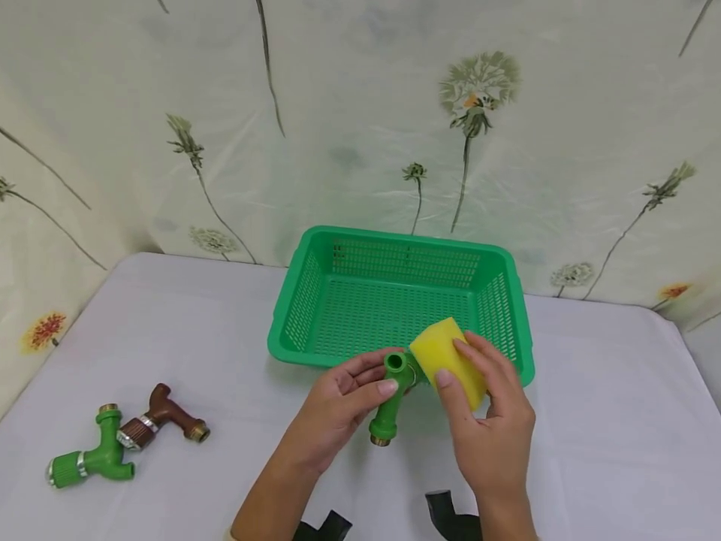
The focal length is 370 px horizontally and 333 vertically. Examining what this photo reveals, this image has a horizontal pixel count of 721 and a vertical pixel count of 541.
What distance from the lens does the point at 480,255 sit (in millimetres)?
615

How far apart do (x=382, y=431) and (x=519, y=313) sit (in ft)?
0.94

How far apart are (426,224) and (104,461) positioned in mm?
545

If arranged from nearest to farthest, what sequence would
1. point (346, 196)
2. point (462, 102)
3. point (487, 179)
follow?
point (462, 102) → point (487, 179) → point (346, 196)

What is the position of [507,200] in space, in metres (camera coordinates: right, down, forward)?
(0.207, -0.109, 0.519)

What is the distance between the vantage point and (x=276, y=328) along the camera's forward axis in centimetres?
48.8

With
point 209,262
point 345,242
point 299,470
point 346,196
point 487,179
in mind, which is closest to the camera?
point 299,470

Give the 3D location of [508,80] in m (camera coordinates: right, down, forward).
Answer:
(0.159, -0.224, 0.392)

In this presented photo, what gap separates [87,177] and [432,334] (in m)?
0.53

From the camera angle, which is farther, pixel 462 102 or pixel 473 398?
pixel 462 102

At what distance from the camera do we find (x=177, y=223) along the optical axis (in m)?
0.61

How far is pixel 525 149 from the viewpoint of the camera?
45.2cm

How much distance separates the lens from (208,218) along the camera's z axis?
59.3 cm

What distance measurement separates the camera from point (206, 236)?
0.63 m

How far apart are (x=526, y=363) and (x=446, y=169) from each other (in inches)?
11.95

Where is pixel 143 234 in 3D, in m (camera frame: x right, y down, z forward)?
(-0.371, -0.069, 0.650)

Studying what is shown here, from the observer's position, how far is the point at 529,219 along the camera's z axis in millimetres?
536

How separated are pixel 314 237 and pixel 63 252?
35.3cm

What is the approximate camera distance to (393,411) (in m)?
0.35

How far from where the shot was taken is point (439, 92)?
417mm

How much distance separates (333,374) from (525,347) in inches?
10.61

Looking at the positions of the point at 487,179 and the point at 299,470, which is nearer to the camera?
the point at 299,470
